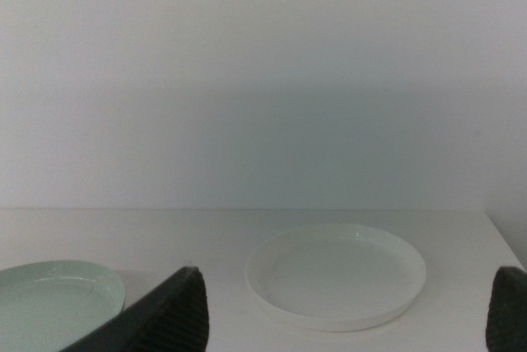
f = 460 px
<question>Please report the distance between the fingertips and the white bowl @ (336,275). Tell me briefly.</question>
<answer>The white bowl @ (336,275) is located 38.7 centimeters from the end effector's fingertips.</answer>
